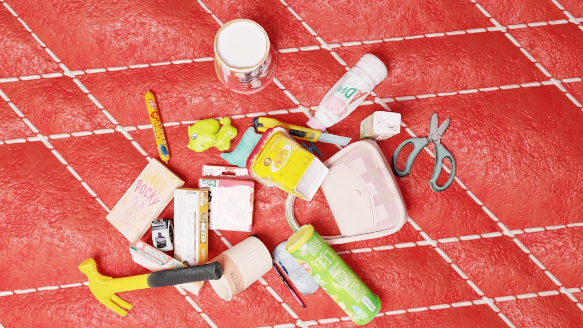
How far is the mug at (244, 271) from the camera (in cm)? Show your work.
Edge pixels: (211, 286), (265, 246)
Real size parallel to the image plane ≈ 13.2 cm
Apparent size = √((265 - 211)² + (286 - 246)²) = 67 px
Focal length ≈ 420 px
Depth = focal length · real size / apparent size = 420 · 13.2 / 67 = 82.7 cm
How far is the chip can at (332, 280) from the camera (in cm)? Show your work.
Edge pixels: (293, 233), (374, 318)
Real size parallel to the image plane ≈ 23.0 cm
Apparent size = √((374 - 293)² + (318 - 233)²) = 117 px
Depth = focal length · real size / apparent size = 420 · 23.0 / 117 = 82.6 cm
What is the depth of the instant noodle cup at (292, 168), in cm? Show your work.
Edge pixels: (255, 146), (319, 187)
Real size parallel to the image plane ≈ 14.9 cm
Apparent size = √((319 - 255)² + (187 - 146)²) = 76 px
Depth = focal length · real size / apparent size = 420 · 14.9 / 76 = 82.3 cm
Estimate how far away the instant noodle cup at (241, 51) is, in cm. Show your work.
Edge pixels: (245, 18), (245, 94)
Real size parallel to the image plane ≈ 15.5 cm
Apparent size = 94 - 18 = 76 px
Depth = focal length · real size / apparent size = 420 · 15.5 / 76 = 85.7 cm
